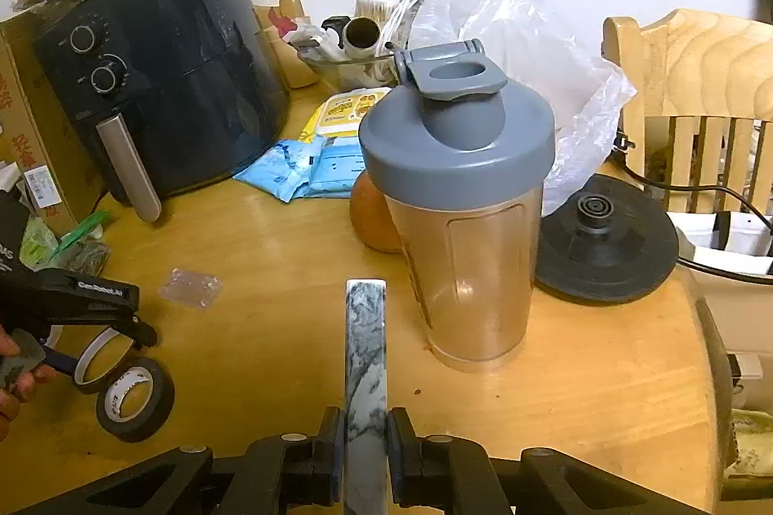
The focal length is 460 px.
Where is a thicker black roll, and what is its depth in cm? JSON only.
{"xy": [136, 398], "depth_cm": 36.1}
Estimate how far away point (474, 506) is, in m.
0.069
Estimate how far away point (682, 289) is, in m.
0.303
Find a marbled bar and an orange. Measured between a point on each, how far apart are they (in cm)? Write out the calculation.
Marbled bar: at (365, 373), depth ≈ 14.2 cm
Orange: at (372, 226), depth ≈ 37.0 cm
Gap across the image ≈ 8.7 cm
Depth gap = 37.0 − 14.2 = 22.8 cm
Straight-line distance = √(gap across the image² + depth gap²) = √(8.7² + 22.8²) = 24.4 cm
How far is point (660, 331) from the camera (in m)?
0.288
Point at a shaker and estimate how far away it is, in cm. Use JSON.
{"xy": [464, 226], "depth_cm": 20.1}
